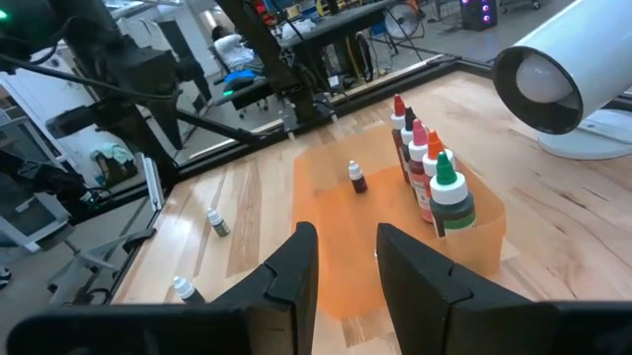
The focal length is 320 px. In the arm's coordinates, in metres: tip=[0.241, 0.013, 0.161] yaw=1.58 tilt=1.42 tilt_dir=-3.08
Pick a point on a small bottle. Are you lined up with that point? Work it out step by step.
Small bottle: at (452, 210)
Spot straight below the gripper: below the image
Error right in the image ≈ 0.067 m
Error up in the image ≈ 0.119 m
Image right, in the arm's axes = (cos(yaw), sin(yaw)) = (cos(1.58), sin(1.58)) = (-0.009, 1.000)
Image up, in the arm's axes = (-sin(yaw), cos(yaw)) = (-1.000, -0.009)
Move = error right × image right + error up × image up = 0.067 × (-0.009, 1.000) + 0.119 × (-1.000, -0.009) = (-0.120, 0.066) m
Goal = tip + move = (0.241, 0.013) + (-0.120, 0.066) = (0.121, 0.079) m
Length of the move = √((-0.120)² + 0.066²) = 0.137 m
Lined up (within 0.02 m)? 0.137 ≥ 0.02, so no
